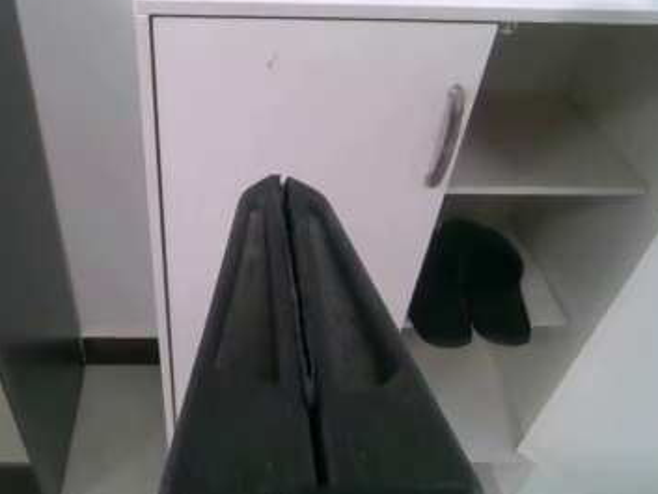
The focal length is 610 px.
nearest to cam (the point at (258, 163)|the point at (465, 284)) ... The point at (258, 163).
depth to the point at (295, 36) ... 17 in.
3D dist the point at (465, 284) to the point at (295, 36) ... 19 in.
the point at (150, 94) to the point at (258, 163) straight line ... 4 in.
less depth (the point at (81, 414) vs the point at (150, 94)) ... The point at (150, 94).
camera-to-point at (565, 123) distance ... 30 in.
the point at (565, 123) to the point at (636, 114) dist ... 3 in.
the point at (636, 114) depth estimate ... 27 in.
